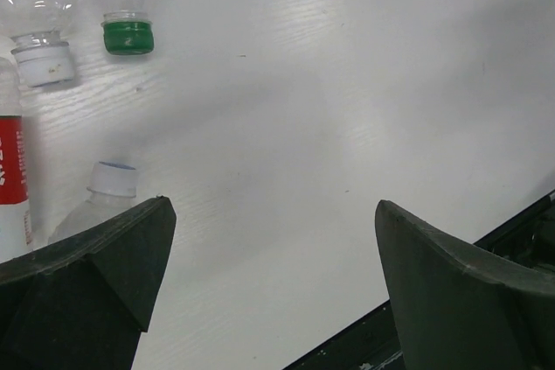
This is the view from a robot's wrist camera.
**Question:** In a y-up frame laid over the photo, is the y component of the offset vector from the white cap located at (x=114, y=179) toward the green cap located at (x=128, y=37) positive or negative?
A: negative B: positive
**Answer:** B

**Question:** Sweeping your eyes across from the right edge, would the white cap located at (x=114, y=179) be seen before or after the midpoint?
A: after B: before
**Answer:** A

